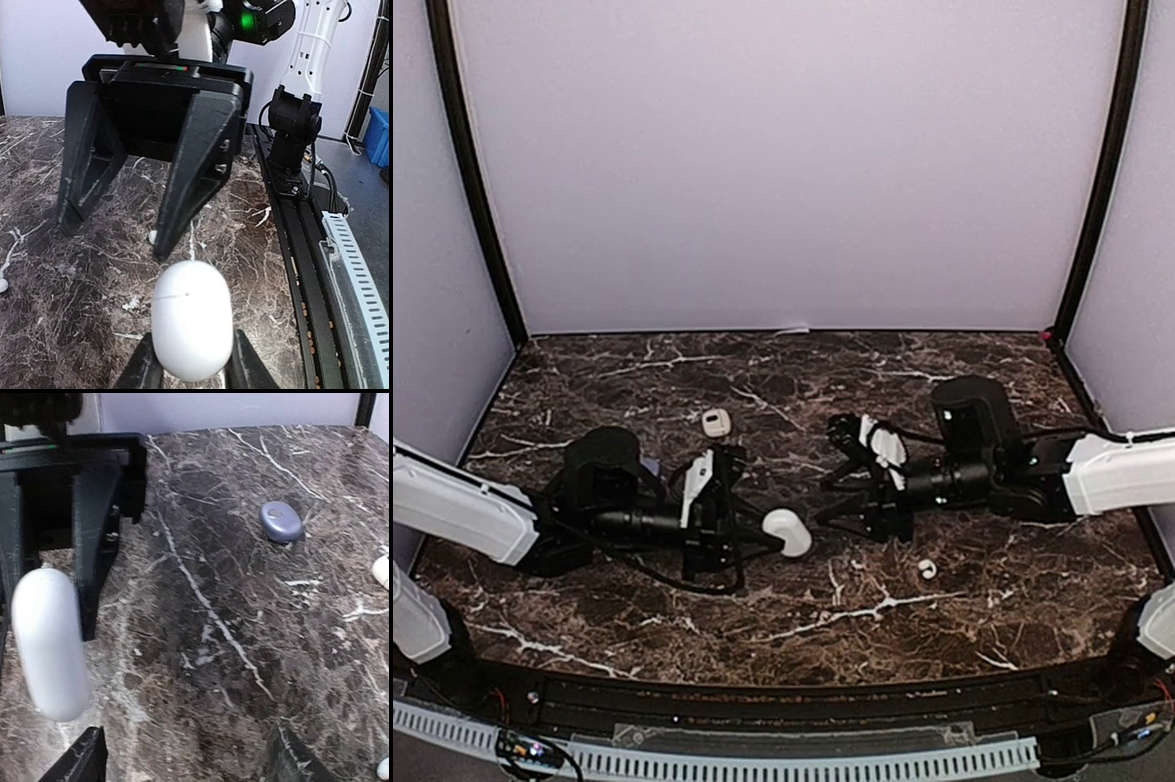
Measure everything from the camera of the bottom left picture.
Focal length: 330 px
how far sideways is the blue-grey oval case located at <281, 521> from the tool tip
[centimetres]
11.0 cm right
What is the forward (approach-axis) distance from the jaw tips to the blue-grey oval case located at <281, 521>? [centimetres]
around 30.2 cm
